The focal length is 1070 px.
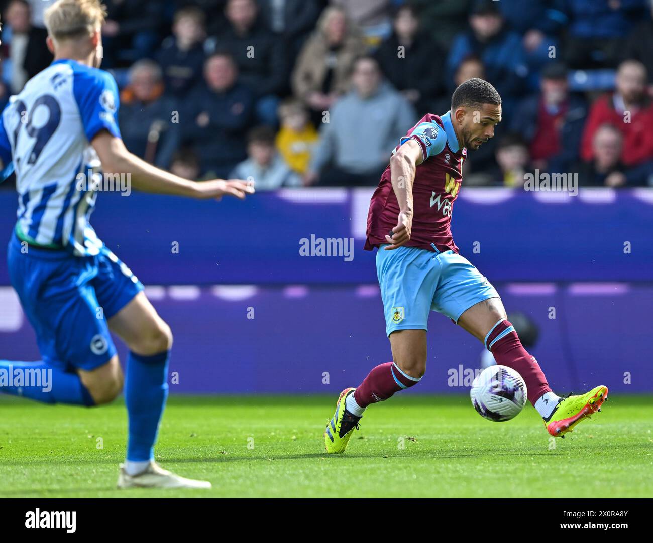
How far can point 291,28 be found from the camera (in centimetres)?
1288

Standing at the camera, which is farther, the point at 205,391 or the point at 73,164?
the point at 205,391

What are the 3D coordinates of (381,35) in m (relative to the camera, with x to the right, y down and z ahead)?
(0.67, -2.86, 13.04)

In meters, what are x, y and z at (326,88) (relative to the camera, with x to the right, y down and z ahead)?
(0.00, -2.14, 12.49)

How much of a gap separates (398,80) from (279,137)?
1.50 meters

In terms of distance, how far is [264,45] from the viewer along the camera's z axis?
41.6ft

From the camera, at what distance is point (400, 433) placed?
734cm

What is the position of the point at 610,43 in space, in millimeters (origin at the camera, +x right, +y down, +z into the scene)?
(3380, -2717, 12773)

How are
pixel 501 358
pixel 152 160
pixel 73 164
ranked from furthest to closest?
pixel 152 160
pixel 501 358
pixel 73 164

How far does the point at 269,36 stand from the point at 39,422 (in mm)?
6069

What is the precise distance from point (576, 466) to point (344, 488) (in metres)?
1.38

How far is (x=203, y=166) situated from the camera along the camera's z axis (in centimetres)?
1207

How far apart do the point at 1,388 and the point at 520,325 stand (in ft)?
18.5

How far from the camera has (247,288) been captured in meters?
9.83

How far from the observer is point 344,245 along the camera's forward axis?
9922mm

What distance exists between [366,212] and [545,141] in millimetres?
3010

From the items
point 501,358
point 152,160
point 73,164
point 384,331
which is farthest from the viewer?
point 152,160

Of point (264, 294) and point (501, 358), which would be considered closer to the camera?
point (501, 358)

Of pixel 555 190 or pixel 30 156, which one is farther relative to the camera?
pixel 555 190

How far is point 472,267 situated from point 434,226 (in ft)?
1.15

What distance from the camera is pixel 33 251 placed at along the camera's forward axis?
4699 millimetres

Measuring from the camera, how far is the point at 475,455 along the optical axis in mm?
6082

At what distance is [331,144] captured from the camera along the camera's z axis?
11.8m
